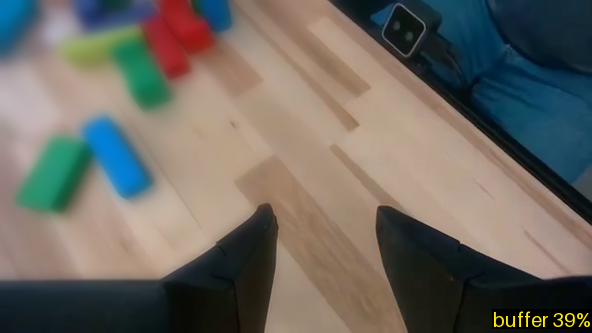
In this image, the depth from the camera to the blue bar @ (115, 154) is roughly 24.8 centimeters.
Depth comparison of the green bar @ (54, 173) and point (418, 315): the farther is the green bar @ (54, 173).
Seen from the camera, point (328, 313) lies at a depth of 22.4 centimeters.
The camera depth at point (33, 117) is 27.1 centimeters.
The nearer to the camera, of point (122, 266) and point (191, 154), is point (122, 266).
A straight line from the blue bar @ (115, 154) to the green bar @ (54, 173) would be 4.6 centimeters long.
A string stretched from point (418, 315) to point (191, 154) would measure 23.6 centimeters.
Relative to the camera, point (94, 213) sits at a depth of 24.1 centimeters.
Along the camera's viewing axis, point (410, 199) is 26.9 centimeters out.
